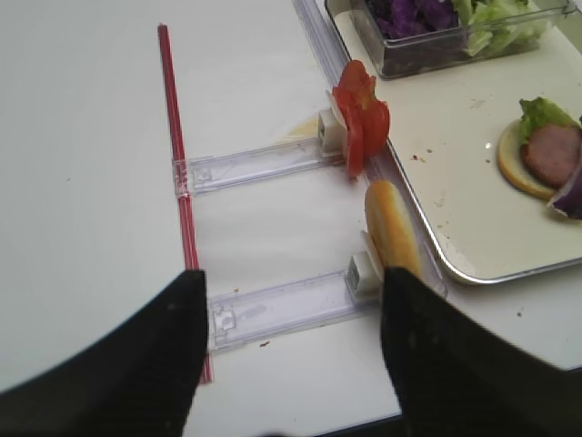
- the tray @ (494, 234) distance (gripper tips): 28.6 centimeters
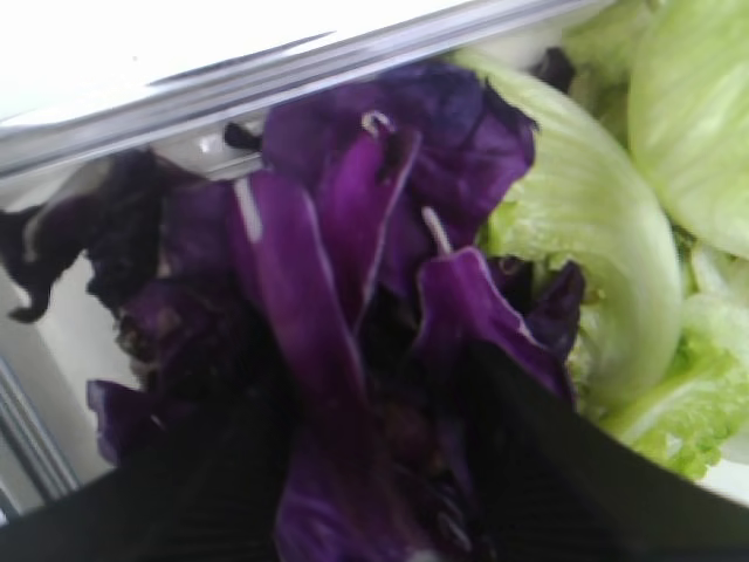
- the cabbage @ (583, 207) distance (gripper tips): 5.5 centimeters
